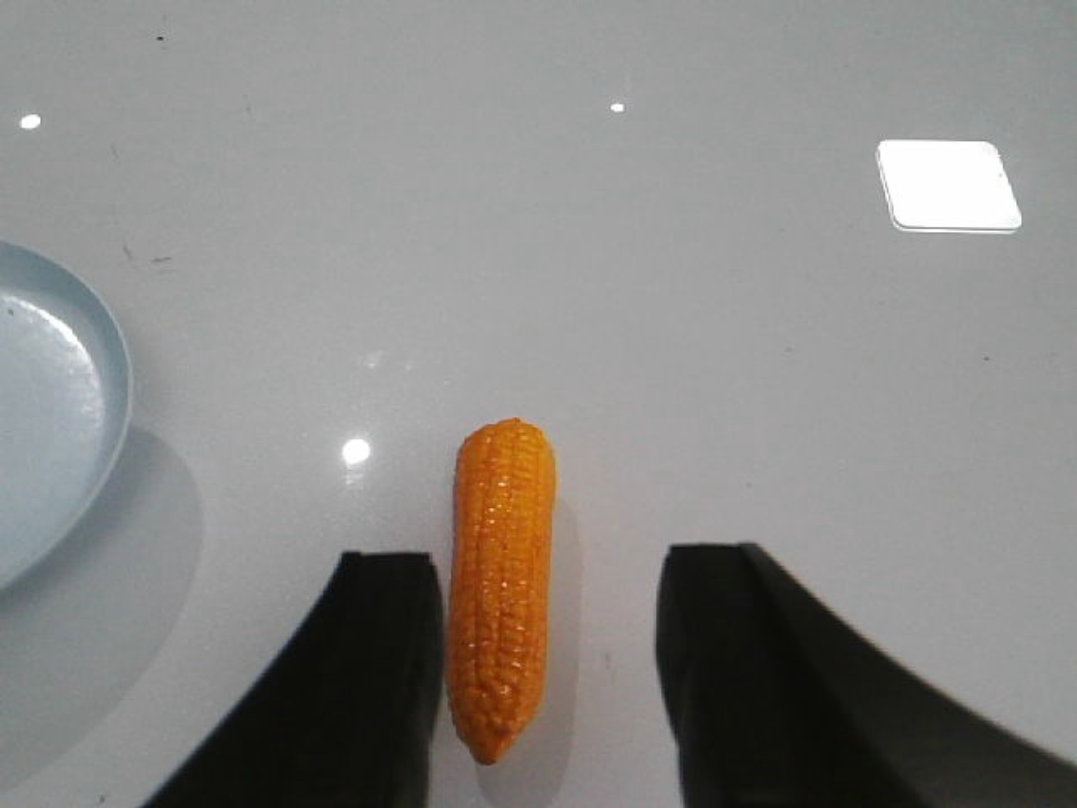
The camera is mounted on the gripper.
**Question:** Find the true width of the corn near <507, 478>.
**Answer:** Somewhere near 3.8 cm.

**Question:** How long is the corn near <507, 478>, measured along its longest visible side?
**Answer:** 13.6 cm, roughly.

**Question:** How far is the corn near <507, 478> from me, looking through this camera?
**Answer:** It's 34.3 cm away.

